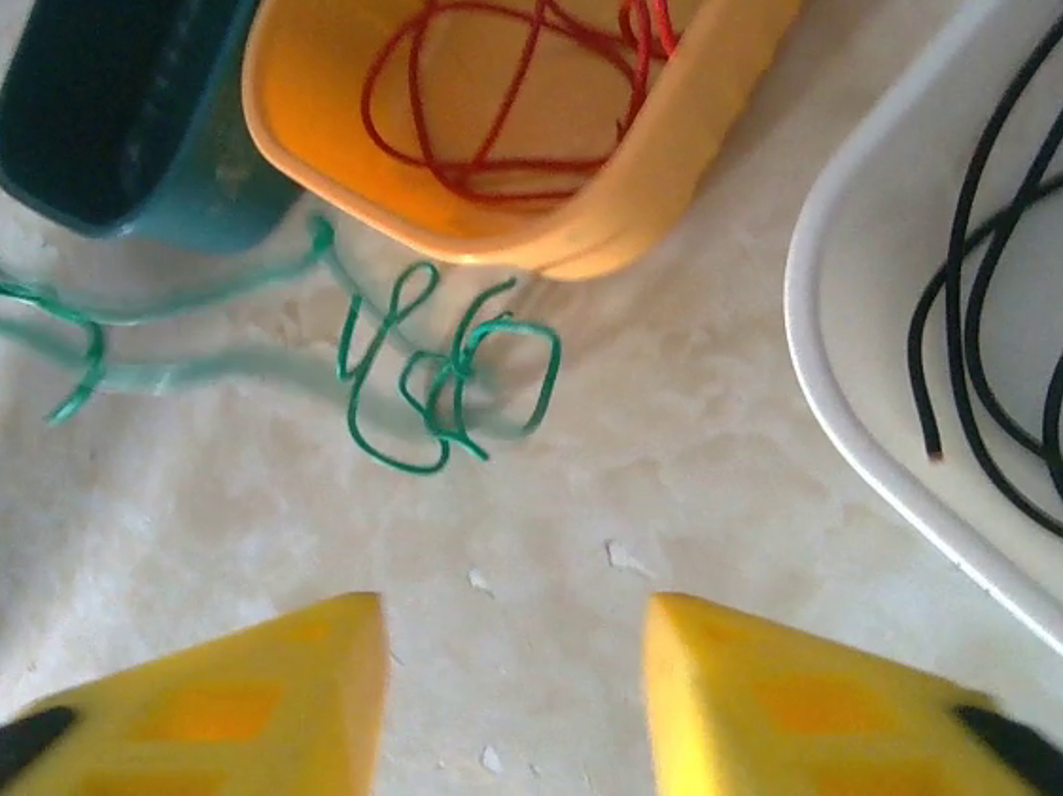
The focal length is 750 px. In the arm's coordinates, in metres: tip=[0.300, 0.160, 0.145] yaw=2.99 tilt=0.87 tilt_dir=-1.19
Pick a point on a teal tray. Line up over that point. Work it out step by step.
Teal tray: pixel (114, 99)
Going straight down, the gripper lands at: (760, 586)
Error right in the image ≈ -0.289 m
Error up in the image ≈ 0.232 m
Image right, in the arm's axes = (cos(yaw), sin(yaw)) = (cos(2.99), sin(2.99)) = (-0.989, 0.151)
Image up, in the arm's axes = (-sin(yaw), cos(yaw)) = (-0.151, -0.989)
Move = error right · image right + error up · image up = -0.289 · (-0.989, 0.151) + 0.232 · (-0.151, -0.989) = (0.251, -0.273) m
New position = tip + move = (0.300, 0.160) + (0.251, -0.273) = (0.551, -0.113) m
Distance to move = √(0.251² + (-0.273)²) = 0.371 m
Lined up to begin with (within 0.02 m)? 0.371 ≥ 0.02, so no
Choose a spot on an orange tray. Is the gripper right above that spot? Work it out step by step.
Orange tray: pixel (530, 229)
Going straight down, the gripper lands at: (760, 586)
Error right in the image ≈ -0.033 m
Error up in the image ≈ 0.087 m
Image right, in the arm's axes = (cos(yaw), sin(yaw)) = (cos(2.99), sin(2.99)) = (-0.989, 0.151)
Image up, in the arm's axes = (-sin(yaw), cos(yaw)) = (-0.151, -0.989)
Move = error right · image right + error up · image up = -0.033 · (-0.989, 0.151) + 0.087 · (-0.151, -0.989) = (0.019, -0.091) m
New position = tip + move = (0.300, 0.160) + (0.019, -0.091) = (0.319, 0.069) m
Distance to move = √(0.019² + (-0.091)²) = 0.093 m
Lined up (within 0.02 m)? 0.093 ≥ 0.02, so no
